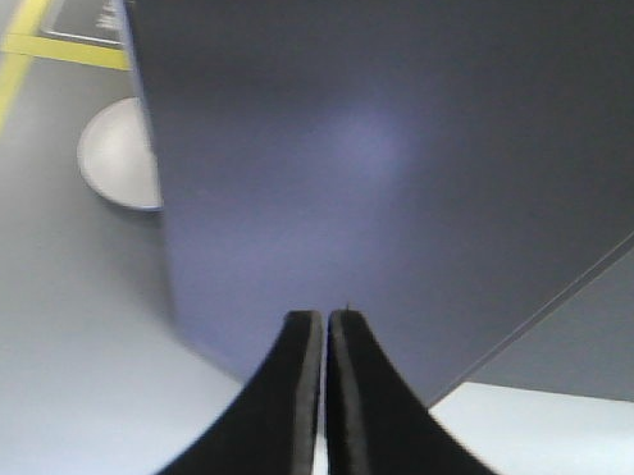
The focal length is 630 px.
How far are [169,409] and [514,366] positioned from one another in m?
0.561

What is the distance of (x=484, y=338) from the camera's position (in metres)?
0.644

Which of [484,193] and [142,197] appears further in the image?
[142,197]

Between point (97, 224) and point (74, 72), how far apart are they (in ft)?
1.235

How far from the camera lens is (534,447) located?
110.0cm

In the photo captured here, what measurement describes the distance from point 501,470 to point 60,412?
0.721m

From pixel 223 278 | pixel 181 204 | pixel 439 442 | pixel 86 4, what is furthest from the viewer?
pixel 86 4

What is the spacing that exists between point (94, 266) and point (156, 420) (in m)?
0.298

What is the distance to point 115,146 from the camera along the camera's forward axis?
1.238 metres

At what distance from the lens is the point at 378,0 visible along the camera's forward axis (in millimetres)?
343

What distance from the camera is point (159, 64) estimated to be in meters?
0.480

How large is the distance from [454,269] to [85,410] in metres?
0.733

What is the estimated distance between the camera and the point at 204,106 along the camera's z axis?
1.648ft

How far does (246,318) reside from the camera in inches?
34.68

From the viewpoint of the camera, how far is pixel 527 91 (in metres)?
0.364

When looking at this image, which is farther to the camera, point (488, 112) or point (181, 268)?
point (181, 268)

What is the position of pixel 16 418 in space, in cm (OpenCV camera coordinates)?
(-47.1, 28.2, 103.1)

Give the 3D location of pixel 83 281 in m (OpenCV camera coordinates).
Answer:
(-0.411, 0.076, 1.141)

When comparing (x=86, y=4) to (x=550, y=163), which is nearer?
(x=550, y=163)

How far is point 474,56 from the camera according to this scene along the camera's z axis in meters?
0.354

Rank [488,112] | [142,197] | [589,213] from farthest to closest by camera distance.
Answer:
[142,197] → [589,213] → [488,112]

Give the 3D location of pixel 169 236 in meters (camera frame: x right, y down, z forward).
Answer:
(-0.179, -0.002, 0.776)
